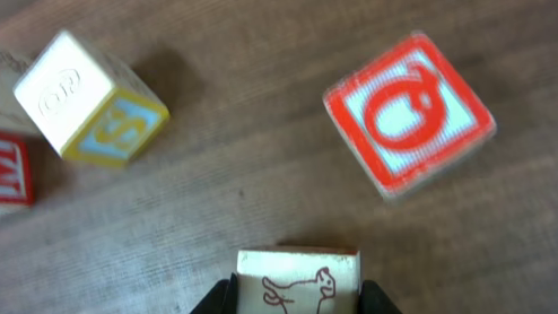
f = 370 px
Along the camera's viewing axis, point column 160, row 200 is 136 millimeters out.
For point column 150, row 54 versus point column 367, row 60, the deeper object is point column 150, row 54.
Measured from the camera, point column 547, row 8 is 109 millimeters away.
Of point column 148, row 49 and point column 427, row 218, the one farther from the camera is point column 148, row 49.
